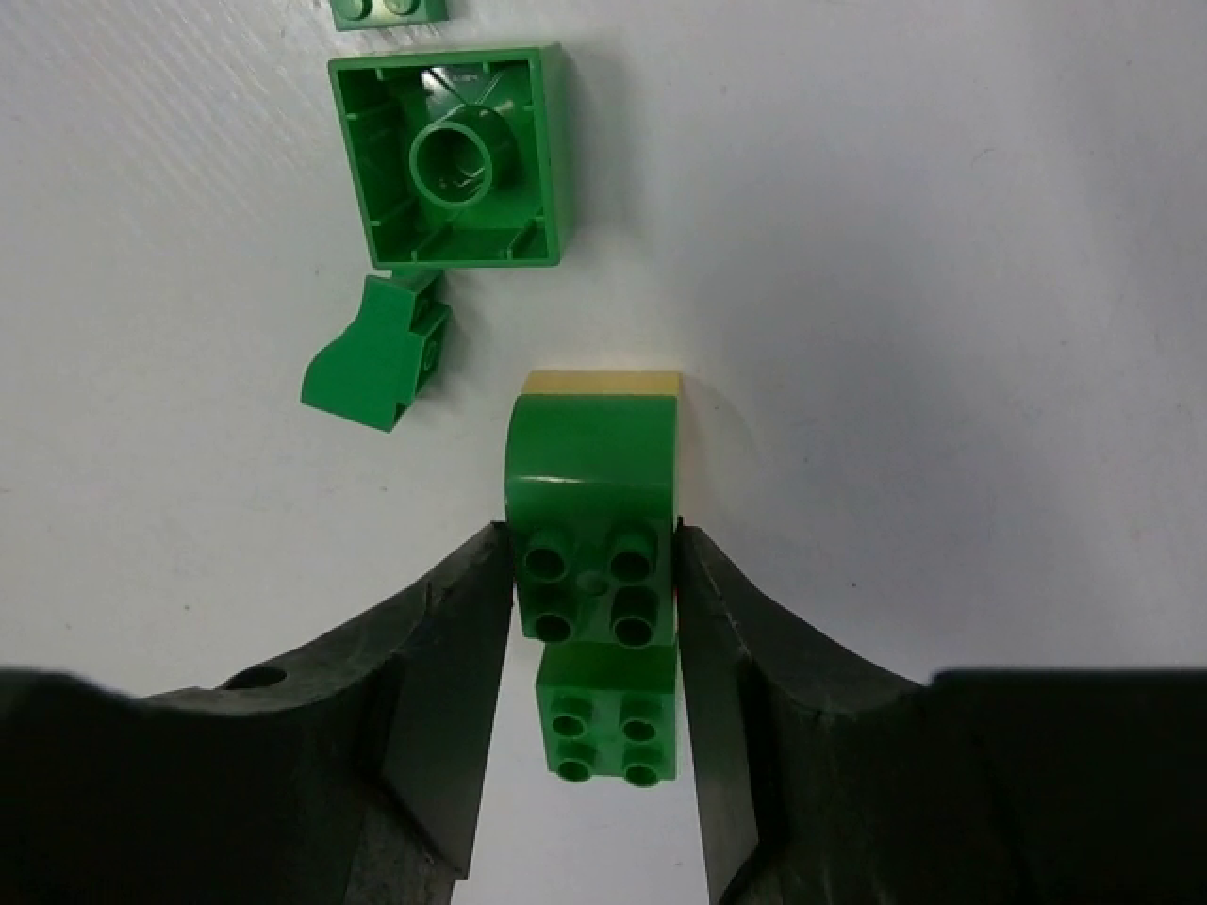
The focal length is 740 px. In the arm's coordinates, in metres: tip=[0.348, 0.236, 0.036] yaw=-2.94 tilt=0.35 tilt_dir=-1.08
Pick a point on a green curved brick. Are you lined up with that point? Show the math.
Green curved brick: at (595, 472)
Spot straight below the gripper: (592, 539)
Gap right in the picture ~ 0.002 m
Gap up in the picture ~ 0.019 m
Picture right, in the arm's axes = (cos(yaw), sin(yaw)) = (cos(-2.94), sin(-2.94)) = (-0.980, -0.200)
Picture up, in the arm's axes = (-sin(yaw), cos(yaw)) = (0.200, -0.980)
Move = gap right * picture right + gap up * picture up = 0.002 * (-0.980, -0.200) + 0.019 * (0.200, -0.980) = (0.002, -0.019) m
Target = tip + move = (0.348, 0.236) + (0.002, -0.019) = (0.350, 0.217) m
Length of the move = sqrt(0.002**2 + (-0.019)**2) = 0.019 m
Lined up (within 0.02 m)? 0.019 < 0.02, so yes
